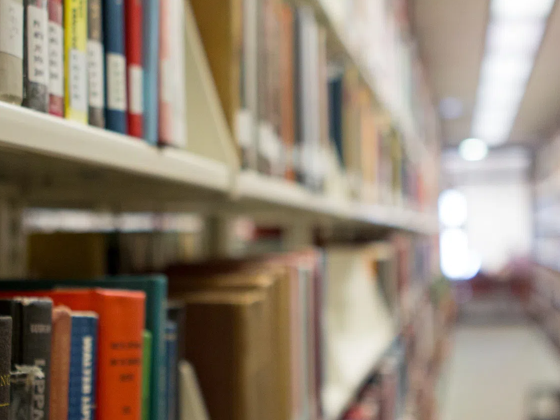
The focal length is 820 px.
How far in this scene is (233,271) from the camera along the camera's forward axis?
119cm

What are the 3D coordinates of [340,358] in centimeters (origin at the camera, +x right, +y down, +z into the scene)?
(15, 37, 201)

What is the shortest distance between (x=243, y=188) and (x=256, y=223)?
1.89 meters

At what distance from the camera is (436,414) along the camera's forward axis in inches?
202

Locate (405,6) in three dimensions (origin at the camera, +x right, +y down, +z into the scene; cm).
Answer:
(65, -105, 417)

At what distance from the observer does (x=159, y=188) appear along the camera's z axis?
3.05 feet

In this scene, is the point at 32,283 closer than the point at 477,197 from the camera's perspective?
Yes

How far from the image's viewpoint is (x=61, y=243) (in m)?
1.17

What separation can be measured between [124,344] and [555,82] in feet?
24.0

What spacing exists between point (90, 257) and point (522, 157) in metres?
13.8

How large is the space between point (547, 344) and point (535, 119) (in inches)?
109

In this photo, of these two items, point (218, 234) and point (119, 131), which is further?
point (218, 234)

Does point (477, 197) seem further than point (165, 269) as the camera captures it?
Yes

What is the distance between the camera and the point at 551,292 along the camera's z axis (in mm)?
10004

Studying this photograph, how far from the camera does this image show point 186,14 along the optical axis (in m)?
0.97

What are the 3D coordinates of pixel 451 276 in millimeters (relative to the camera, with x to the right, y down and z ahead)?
(2925, 1135, 13659)

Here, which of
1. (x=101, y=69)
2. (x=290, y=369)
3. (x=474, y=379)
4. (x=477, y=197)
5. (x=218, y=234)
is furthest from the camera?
(x=477, y=197)

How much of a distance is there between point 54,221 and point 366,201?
4.57 feet

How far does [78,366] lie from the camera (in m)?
0.57

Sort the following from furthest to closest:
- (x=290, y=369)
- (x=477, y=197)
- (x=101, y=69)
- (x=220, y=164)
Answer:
(x=477, y=197)
(x=290, y=369)
(x=220, y=164)
(x=101, y=69)

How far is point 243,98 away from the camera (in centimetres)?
102

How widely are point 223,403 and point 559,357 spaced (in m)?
8.63

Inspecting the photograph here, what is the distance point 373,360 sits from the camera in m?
2.14
